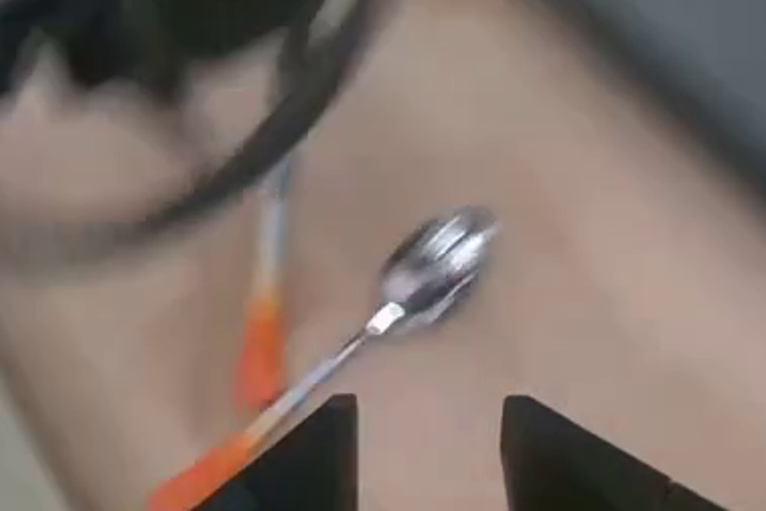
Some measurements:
> Tell me the gap between the fingertips and the spoon seen at (434,266).
20.6 cm.
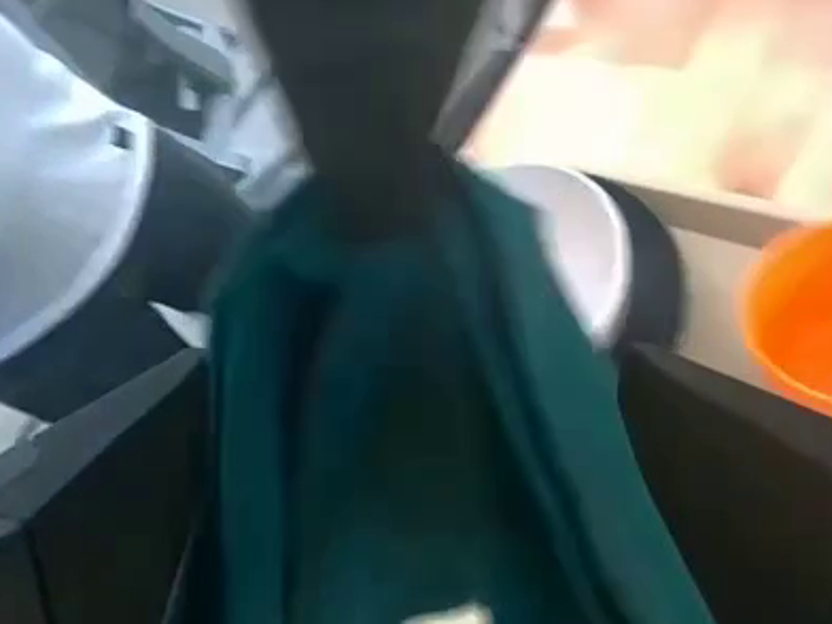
> Tell me the gap between the fingertips and the hanging napkin seen at (397,419).
0.6 cm.
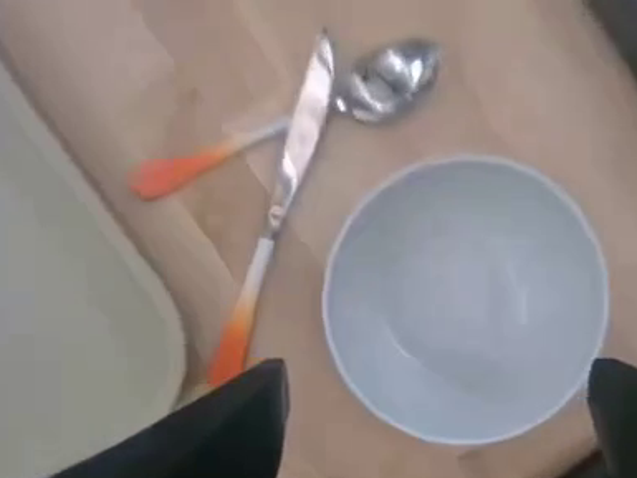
> Tell me the gap between the fingertips and the bowl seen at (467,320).
22.9 cm.
